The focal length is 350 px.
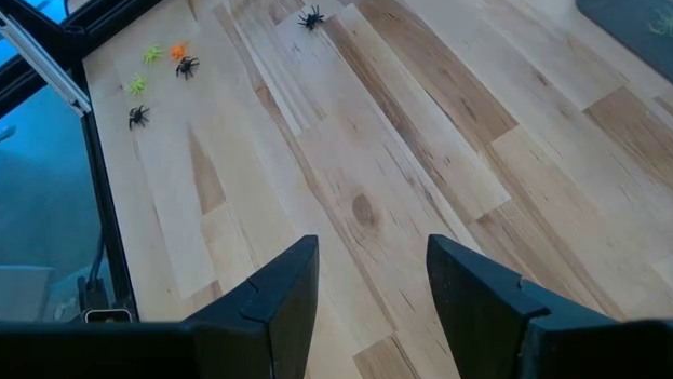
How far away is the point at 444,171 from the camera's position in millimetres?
304

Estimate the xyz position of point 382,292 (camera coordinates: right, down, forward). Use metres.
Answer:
(0.038, 0.085, 0.288)

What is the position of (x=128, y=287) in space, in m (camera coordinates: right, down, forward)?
(-0.219, 0.103, 0.369)

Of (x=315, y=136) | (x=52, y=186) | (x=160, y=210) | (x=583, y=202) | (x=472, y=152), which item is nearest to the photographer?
(x=583, y=202)

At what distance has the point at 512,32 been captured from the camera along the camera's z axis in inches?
12.74

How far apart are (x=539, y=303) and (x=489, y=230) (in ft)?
0.76

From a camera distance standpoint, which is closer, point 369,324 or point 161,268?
point 369,324

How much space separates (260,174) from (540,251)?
0.858 ft

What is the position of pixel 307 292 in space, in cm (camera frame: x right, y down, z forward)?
(-0.7, 2.5, 8.5)

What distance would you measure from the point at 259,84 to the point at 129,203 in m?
0.20

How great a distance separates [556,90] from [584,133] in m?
0.04

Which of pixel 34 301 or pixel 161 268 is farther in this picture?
pixel 34 301

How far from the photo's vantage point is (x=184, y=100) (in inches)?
17.08

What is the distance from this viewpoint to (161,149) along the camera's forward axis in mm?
419

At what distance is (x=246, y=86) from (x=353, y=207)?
0.662 ft

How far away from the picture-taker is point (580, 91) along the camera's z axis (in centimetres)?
28.8

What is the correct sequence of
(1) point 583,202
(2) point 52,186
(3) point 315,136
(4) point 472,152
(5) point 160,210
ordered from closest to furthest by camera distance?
(1) point 583,202 < (4) point 472,152 < (3) point 315,136 < (5) point 160,210 < (2) point 52,186

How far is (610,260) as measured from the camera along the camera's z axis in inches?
9.63

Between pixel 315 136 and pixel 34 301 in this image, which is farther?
pixel 34 301

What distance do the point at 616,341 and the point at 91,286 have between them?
0.43m

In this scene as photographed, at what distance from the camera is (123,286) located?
37.0cm

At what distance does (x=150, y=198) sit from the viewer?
1.315 ft

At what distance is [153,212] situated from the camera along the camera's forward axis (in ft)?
1.29
